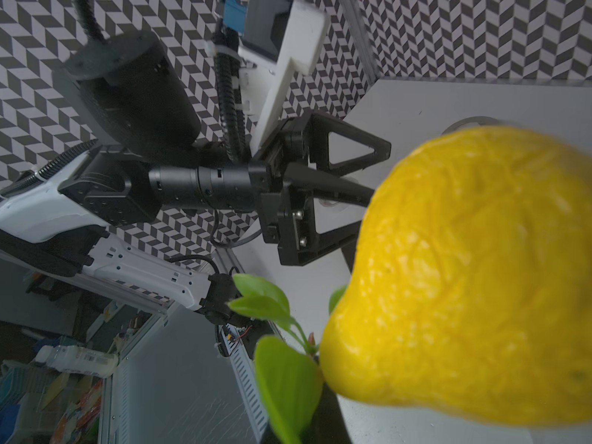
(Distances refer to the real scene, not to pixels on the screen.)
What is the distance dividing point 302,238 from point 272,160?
5.7 cm

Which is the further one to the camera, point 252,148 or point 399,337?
point 252,148

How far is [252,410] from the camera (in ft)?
1.487

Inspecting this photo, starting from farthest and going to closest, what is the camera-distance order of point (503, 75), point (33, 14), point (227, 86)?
point (503, 75) > point (33, 14) > point (227, 86)

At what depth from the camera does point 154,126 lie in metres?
0.172

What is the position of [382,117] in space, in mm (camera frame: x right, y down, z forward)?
(236, -266, 693)

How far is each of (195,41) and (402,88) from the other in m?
0.548

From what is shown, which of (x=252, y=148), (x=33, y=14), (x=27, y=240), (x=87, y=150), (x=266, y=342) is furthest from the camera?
(x=33, y=14)

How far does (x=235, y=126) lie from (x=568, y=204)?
0.163 m

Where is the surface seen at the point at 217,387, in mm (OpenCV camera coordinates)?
(-170, 334, 519)

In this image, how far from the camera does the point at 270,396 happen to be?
6.0 centimetres

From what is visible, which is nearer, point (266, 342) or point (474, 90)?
point (266, 342)

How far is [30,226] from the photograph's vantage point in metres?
0.276

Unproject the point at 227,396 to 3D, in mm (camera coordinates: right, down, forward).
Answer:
(-142, 335, 494)

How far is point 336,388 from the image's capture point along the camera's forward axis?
67 mm

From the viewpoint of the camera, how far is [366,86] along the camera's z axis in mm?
862

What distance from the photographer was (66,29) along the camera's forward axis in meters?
0.474

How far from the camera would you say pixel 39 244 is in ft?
1.028

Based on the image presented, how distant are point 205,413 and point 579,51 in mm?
932

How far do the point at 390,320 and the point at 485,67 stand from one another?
72.4 cm

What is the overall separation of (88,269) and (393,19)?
2.662 ft

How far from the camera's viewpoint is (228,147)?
6.93 inches
